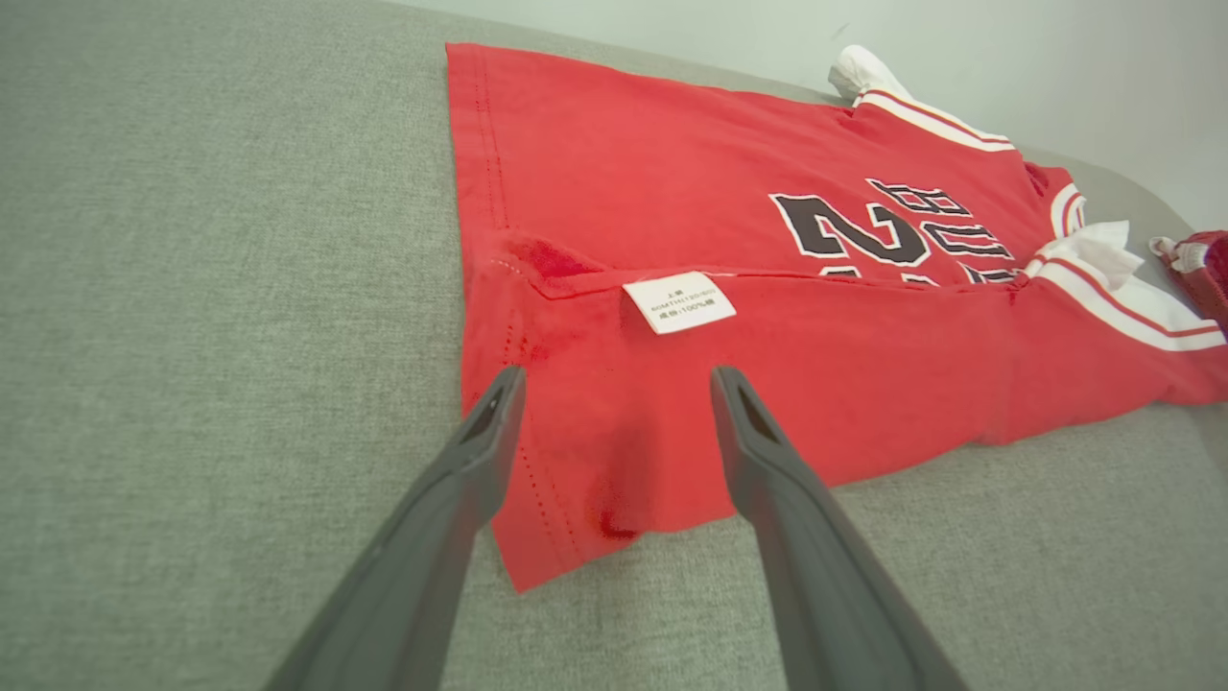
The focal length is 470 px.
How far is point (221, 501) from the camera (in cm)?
11.2
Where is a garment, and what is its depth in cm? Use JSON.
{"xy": [948, 322], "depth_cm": 19.2}
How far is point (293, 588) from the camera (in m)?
0.108
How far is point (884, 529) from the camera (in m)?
0.150
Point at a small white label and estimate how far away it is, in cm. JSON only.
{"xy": [679, 300], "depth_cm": 14.3}
